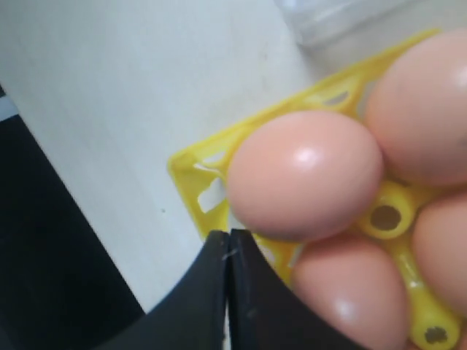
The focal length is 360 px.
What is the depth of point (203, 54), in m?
0.174
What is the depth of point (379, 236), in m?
0.125
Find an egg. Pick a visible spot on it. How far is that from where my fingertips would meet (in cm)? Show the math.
Where the fingertips would meet: at (231, 255), depth ~ 12.0 cm
Egg: at (303, 175), depth ~ 10.4 cm
Forward = object depth - fingertip depth = 10.4 - 12.0 = -1.6 cm
Right of the fingertips ~ 2.1 cm
Down from the fingertips ~ -2.7 cm
Total distance = sqrt(forward**2 + right**2 + down**2) = sqrt((-1.6)**2 + 2.1**2 + (-2.7)**2) = 3.8 cm
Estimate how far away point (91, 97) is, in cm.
19.3
